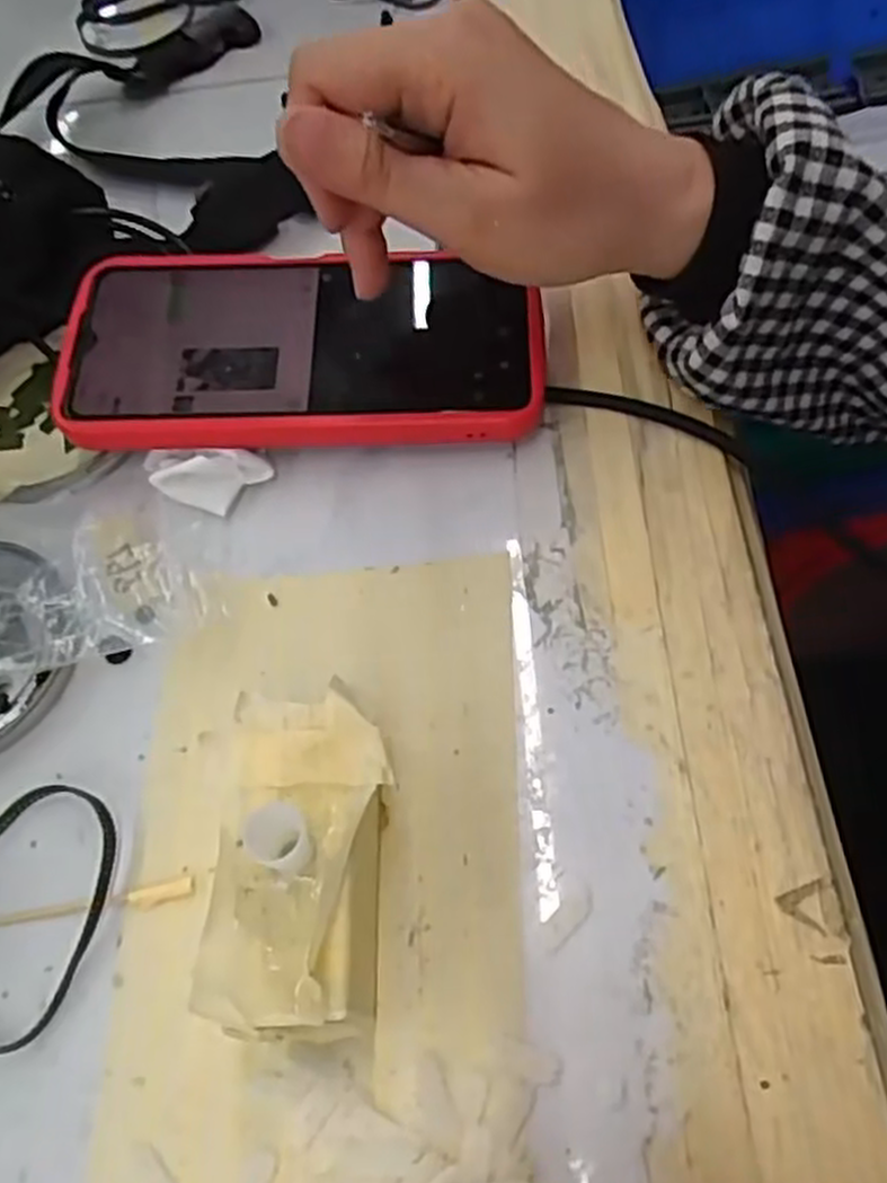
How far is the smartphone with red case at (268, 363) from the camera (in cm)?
31.8
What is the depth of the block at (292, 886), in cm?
22.8
